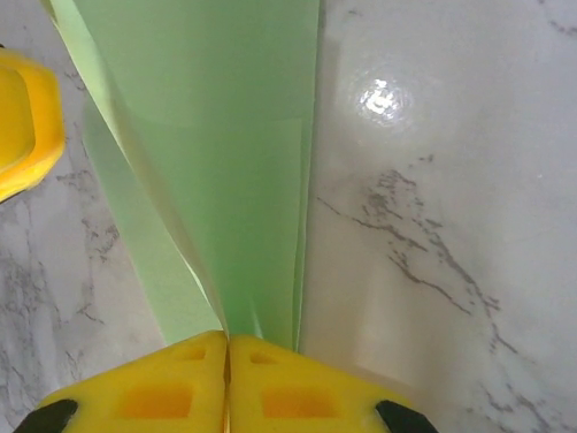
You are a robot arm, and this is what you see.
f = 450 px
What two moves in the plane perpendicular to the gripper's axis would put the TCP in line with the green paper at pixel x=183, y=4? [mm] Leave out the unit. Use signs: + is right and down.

[-12, -65]

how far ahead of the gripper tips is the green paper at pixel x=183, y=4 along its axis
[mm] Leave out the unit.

49

